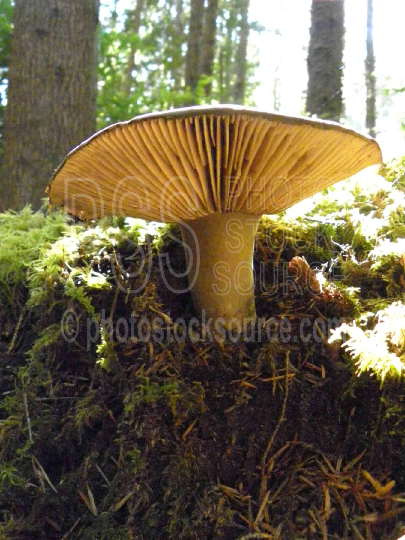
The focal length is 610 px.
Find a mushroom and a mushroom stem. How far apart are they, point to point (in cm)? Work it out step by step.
Mushroom: pixel (209, 183), depth ≈ 22.3 cm
Mushroom stem: pixel (221, 265), depth ≈ 24.3 cm
Offset across the image ≈ 3.0 cm
Depth offset = 24.3 − 22.3 = 2.0 cm
Distance = √(offset across the image² + depth offset²) = √(3.0² + 2.0²) = 3.6 cm
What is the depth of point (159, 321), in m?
0.238
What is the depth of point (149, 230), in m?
0.273
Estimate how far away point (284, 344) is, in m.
0.238
